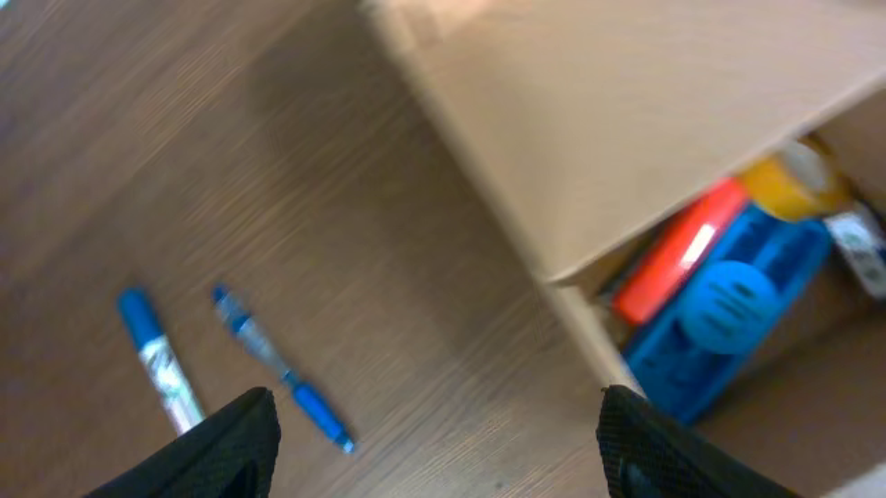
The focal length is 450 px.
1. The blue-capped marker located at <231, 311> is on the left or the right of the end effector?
Left.
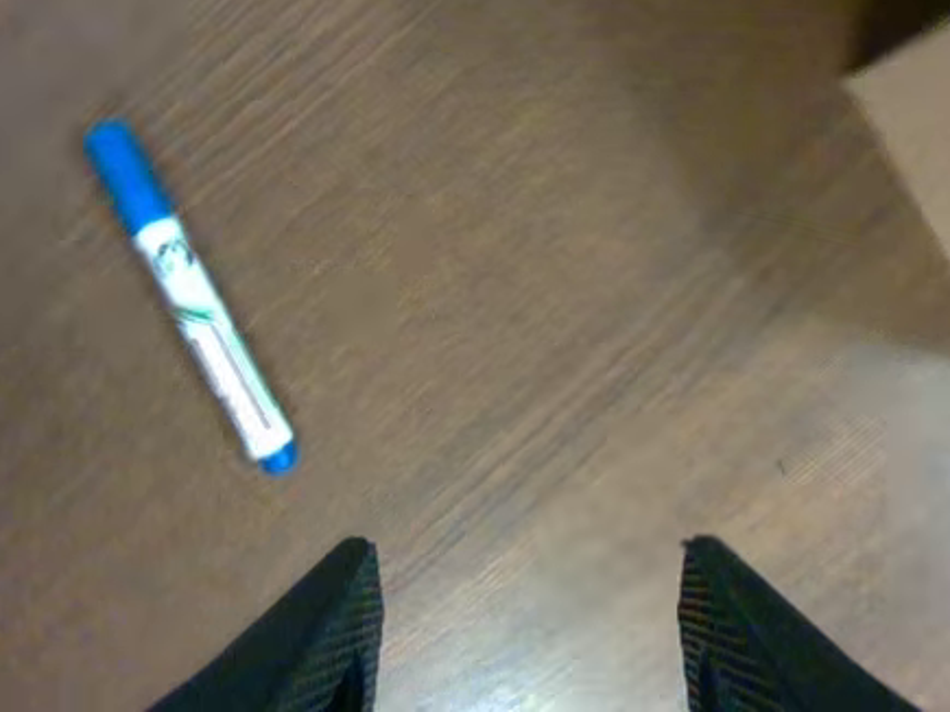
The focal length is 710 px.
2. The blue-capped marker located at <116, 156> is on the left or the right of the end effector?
Left.
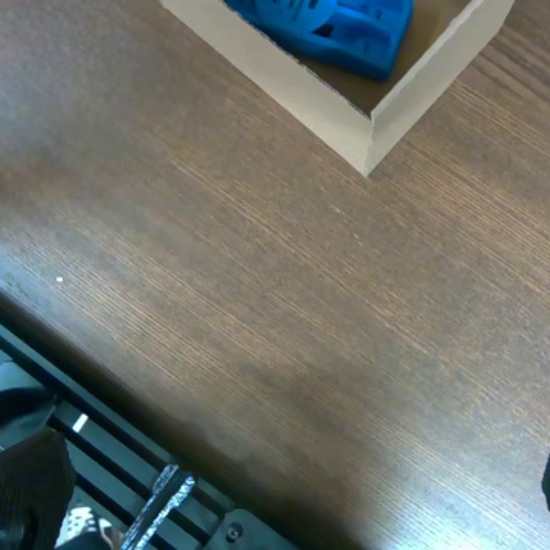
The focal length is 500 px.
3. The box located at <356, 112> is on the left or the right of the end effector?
Right.
